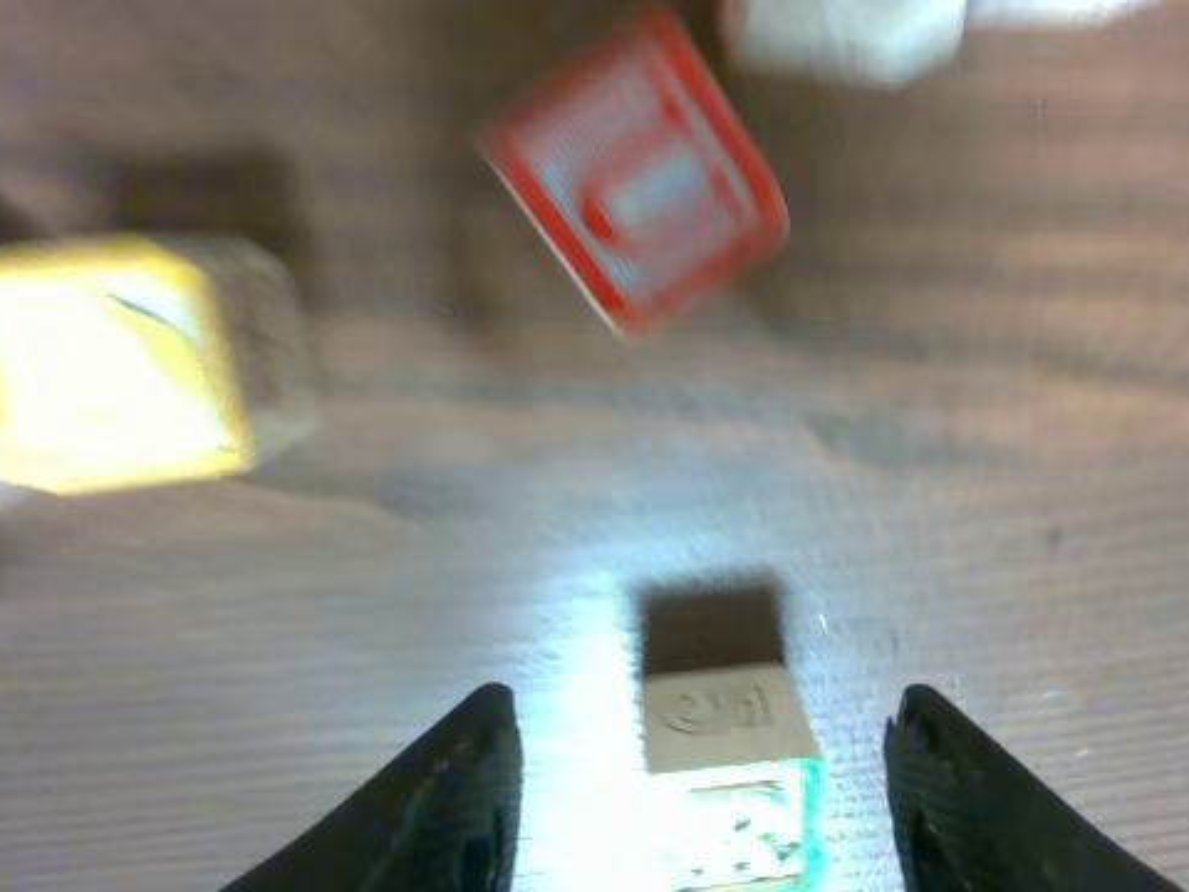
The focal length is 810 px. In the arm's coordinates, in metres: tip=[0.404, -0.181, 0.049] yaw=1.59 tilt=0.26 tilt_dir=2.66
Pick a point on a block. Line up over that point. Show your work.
Block: pixel (731, 744)
Spot straight below the gripper: (653, 554)
Offset right in the picture ≈ 0.011 m
Offset up in the picture ≈ -0.026 m
Picture right, in the arm's axes = (cos(yaw), sin(yaw)) = (cos(1.59), sin(1.59)) = (-0.019, 1.000)
Picture up, in the arm's axes = (-sin(yaw), cos(yaw)) = (-1.000, -0.019)
Move = offset right × picture right + offset up × picture up = 0.011 × (-0.019, 1.000) + (-0.026) × (-1.000, -0.019) = (0.026, 0.011) m
Goal = tip + move = (0.404, -0.181) + (0.026, 0.011) = (0.430, -0.170) m
Distance to move = √(0.026² + 0.011²) = 0.028 m
Lined up before moving (within 0.02 m)? 0.028 ≥ 0.02, so no
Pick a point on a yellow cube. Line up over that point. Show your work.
Yellow cube: pixel (122, 335)
Spot straight below the gripper: (653, 554)
Offset right in the picture ≈ -0.072 m
Offset up in the picture ≈ 0.044 m
Picture right, in the arm's axes = (cos(yaw), sin(yaw)) = (cos(1.59), sin(1.59)) = (-0.019, 1.000)
Picture up, in the arm's axes = (-sin(yaw), cos(yaw)) = (-1.000, -0.019)
Move = offset right × picture right + offset up × picture up = -0.072 × (-0.019, 1.000) + 0.044 × (-1.000, -0.019) = (-0.043, -0.073) m
Goal = tip + move = (0.404, -0.181) + (-0.043, -0.073) = (0.361, -0.254) m
Distance to move = √((-0.043)² + (-0.073)²) = 0.085 m
Lined up before moving (within 0.02 m)? 0.085 ≥ 0.02, so no
